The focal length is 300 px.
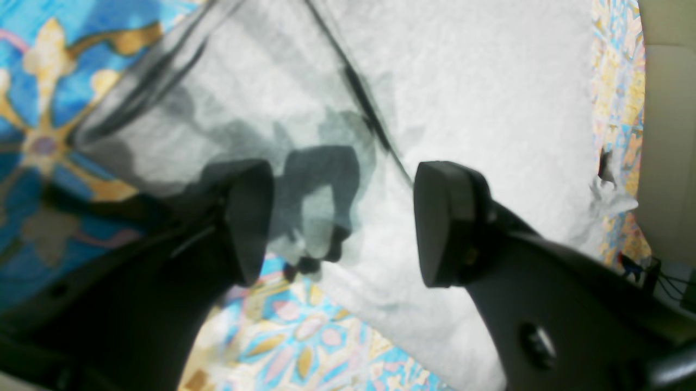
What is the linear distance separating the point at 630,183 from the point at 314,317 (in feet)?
2.807

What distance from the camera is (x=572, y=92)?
32.1 centimetres

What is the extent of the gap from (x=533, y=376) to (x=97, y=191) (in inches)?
5.08

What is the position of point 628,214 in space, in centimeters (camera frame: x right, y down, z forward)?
(78.3, 4.7, 83.1)

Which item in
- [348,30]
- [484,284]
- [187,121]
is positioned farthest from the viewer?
[348,30]

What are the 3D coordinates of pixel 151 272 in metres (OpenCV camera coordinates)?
(-0.043, 0.016, 0.062)

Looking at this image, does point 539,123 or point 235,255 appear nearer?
point 235,255

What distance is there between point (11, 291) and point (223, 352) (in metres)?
0.072

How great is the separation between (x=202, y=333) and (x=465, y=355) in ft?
0.809

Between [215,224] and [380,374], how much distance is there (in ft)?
0.583

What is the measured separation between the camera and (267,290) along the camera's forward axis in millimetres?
134

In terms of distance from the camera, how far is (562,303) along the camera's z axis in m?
0.056

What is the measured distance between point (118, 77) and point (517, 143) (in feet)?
0.912

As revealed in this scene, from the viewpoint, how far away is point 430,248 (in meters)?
0.091

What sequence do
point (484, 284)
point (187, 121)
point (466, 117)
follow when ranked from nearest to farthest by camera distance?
point (484, 284), point (187, 121), point (466, 117)

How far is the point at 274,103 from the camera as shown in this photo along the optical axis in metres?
0.119

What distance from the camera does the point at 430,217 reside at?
0.093 meters

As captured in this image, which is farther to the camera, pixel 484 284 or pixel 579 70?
pixel 579 70

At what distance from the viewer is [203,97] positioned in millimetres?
103

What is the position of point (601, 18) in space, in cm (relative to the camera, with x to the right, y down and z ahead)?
(30.4, -22.1, 35.6)

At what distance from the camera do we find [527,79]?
0.248 metres

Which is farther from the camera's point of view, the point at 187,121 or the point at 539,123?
the point at 539,123

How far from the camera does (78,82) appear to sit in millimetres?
83
